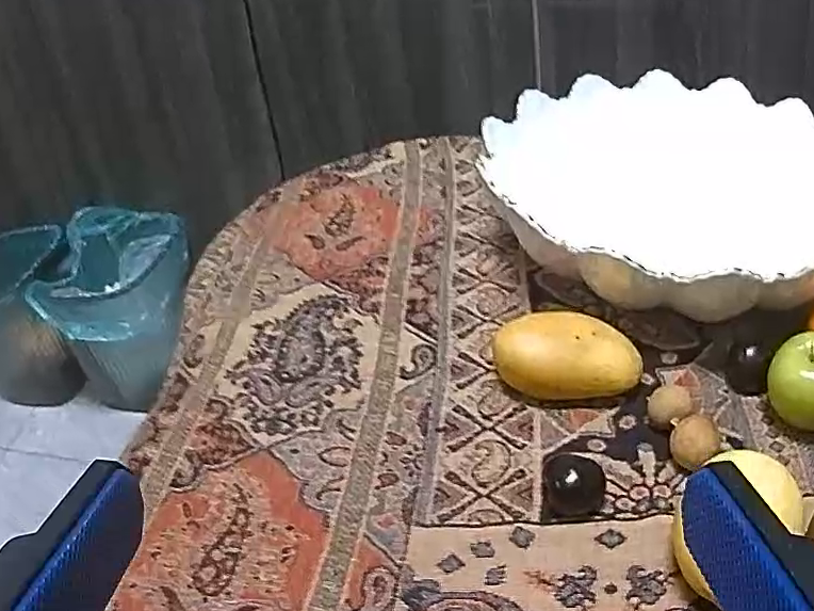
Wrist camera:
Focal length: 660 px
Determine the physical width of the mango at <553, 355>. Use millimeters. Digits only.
45
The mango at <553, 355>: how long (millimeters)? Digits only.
76
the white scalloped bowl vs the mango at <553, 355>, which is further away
white scalloped bowl
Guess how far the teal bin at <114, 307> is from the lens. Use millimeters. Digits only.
942
